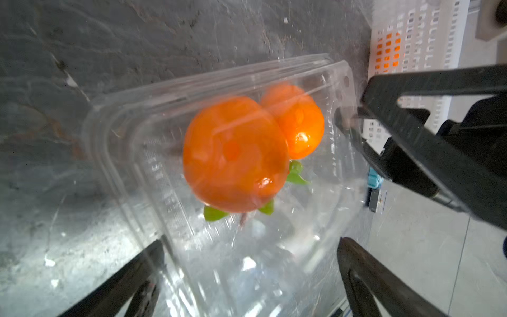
How far from the tips of my gripper is the container at 256,267?
A) 140 millimeters B) 88 millimeters
A
